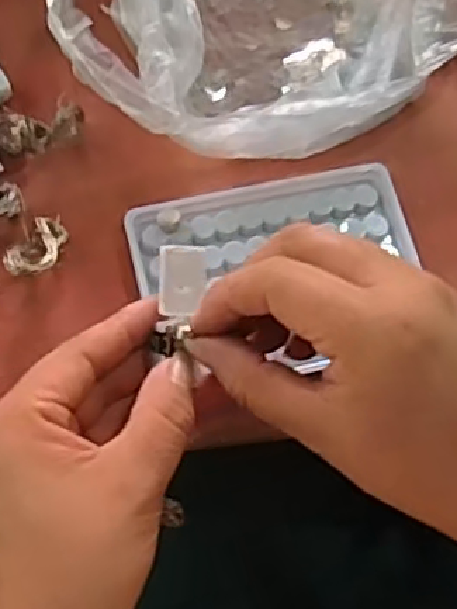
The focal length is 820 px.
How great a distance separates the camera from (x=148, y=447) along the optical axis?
0.930 ft

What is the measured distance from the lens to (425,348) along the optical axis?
0.874 feet

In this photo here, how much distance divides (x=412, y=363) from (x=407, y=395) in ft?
0.035

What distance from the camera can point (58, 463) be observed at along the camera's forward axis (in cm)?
27.4

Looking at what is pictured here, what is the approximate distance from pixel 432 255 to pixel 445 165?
51 millimetres

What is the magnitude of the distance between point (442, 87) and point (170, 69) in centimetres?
15.4

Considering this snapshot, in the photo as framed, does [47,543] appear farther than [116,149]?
No

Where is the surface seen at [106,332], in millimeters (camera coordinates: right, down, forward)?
(-46, 10, 304)

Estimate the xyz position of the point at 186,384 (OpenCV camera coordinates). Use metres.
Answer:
(-0.016, 0.029, 0.305)

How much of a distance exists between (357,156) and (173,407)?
192mm

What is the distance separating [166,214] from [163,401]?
0.124 m

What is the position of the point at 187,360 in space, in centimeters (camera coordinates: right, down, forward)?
(-1.6, 2.1, 31.6)

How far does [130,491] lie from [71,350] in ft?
0.182

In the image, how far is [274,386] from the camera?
29.5 cm

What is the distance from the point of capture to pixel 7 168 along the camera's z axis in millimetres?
397

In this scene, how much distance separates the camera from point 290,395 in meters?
0.292

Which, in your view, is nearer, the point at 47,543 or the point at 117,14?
the point at 47,543

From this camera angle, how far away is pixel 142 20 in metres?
0.380

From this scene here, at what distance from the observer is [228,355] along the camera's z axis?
0.988 ft

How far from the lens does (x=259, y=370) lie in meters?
0.297
